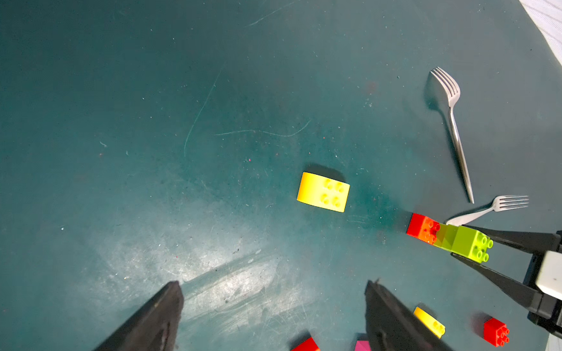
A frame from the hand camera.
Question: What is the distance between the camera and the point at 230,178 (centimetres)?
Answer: 21.9cm

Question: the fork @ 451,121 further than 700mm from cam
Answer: no

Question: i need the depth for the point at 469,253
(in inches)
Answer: 10.2in

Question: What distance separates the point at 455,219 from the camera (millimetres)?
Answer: 364mm

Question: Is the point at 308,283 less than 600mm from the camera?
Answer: yes

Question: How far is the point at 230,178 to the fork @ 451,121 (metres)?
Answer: 0.345m

